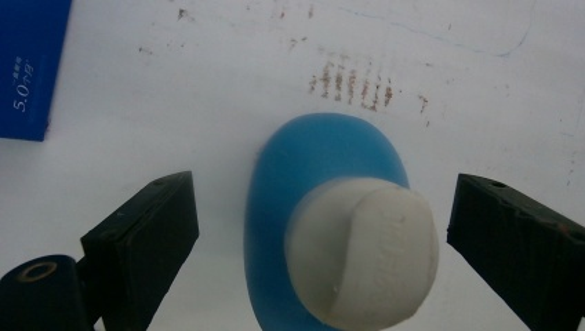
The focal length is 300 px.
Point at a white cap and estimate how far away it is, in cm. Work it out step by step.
Pixel: (362, 247)
Edge pixels: (286, 254), (438, 254)
Span in the image = 438 - 286 = 152 px
Real span ~ 2.9 cm
Depth = focal length * real span / span in the image = 300 * 2.9 / 152 = 5.7 cm
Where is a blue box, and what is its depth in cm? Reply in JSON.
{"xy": [33, 18], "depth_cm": 19.2}
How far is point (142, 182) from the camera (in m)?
0.234
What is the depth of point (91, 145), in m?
0.228
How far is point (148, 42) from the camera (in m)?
0.231
